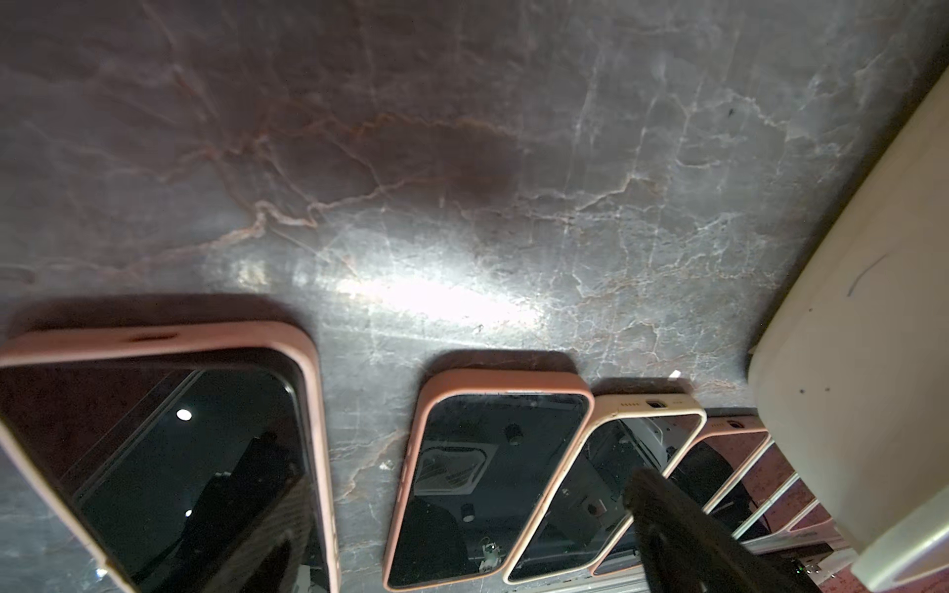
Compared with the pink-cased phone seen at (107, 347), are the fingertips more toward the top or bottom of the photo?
The fingertips are nearer the bottom of the photo than the pink-cased phone seen at (107, 347).
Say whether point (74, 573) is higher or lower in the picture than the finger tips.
In the picture, point (74, 573) appears lower than the finger tips.
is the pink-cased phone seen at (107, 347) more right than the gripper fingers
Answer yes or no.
No
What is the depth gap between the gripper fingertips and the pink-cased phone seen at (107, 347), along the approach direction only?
Still 8 millimeters.
